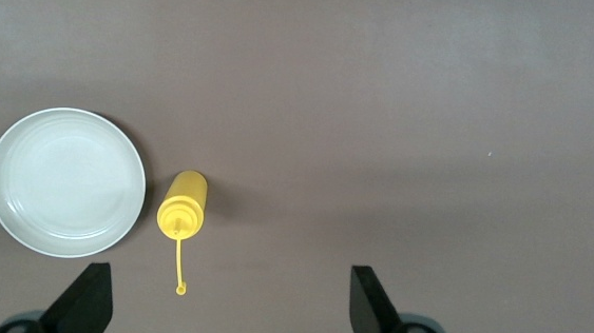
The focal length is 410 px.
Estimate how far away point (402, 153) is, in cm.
58.2
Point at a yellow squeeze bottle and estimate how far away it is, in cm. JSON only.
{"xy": [181, 209], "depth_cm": 41.5}
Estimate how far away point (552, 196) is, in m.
0.61
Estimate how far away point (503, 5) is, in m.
0.57
